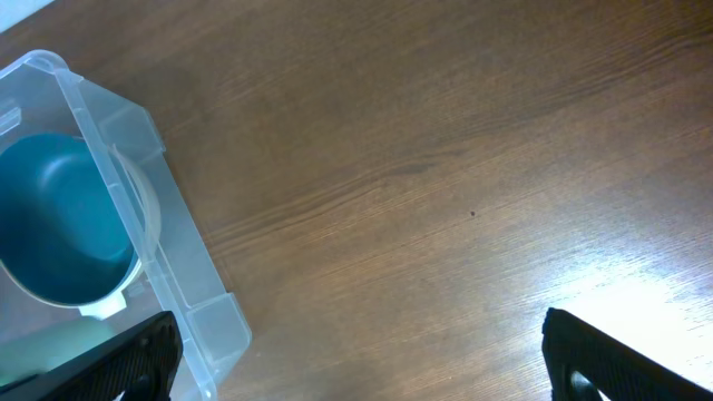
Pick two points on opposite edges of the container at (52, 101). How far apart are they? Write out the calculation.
Physical span ≈ 37.8 cm
Opposite edges: (25, 54), (224, 375)
Apparent span = √((224 − 25)² + (375 − 54)²) = 378 px
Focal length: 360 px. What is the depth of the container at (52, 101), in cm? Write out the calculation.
Depth = focal length × physical span / apparent span = 360 × 37.8 / 378 = 36.0 cm
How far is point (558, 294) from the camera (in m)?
0.406
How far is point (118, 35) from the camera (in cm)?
48.2
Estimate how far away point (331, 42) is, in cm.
44.0
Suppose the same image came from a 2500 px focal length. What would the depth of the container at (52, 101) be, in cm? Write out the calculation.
Depth = focal length × physical span / apparent span = 2500 × 37.8 / 378 = 250.0 cm
